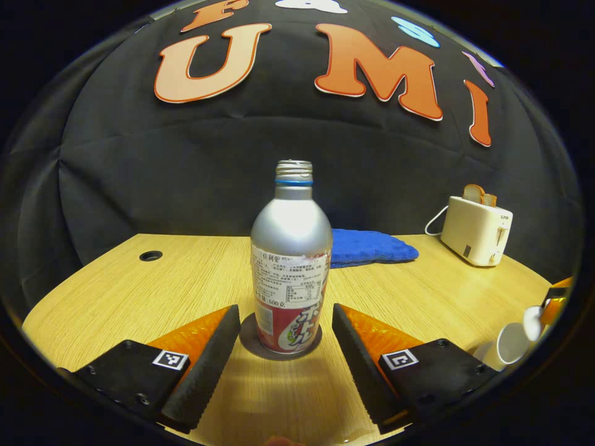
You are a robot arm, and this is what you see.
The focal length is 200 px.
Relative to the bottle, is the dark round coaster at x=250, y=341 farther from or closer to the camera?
farther

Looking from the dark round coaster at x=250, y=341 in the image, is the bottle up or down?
up

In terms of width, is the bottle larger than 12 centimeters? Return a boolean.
false

